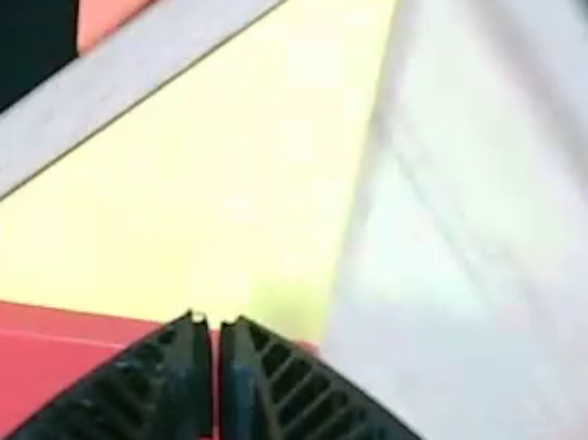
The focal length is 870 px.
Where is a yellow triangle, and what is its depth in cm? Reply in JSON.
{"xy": [210, 202], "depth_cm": 14.1}
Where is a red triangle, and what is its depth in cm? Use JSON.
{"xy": [4, 358], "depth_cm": 14.3}
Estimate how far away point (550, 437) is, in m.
0.161
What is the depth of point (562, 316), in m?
0.155
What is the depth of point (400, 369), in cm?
15.5
